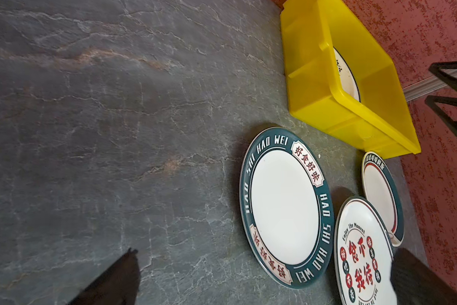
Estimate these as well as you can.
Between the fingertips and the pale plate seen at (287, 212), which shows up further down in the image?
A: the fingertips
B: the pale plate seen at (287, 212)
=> A
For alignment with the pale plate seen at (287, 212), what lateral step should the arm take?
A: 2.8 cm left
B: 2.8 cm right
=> B
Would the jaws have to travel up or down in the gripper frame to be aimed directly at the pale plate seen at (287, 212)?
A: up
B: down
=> B
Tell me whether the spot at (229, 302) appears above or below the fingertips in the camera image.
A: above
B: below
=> B
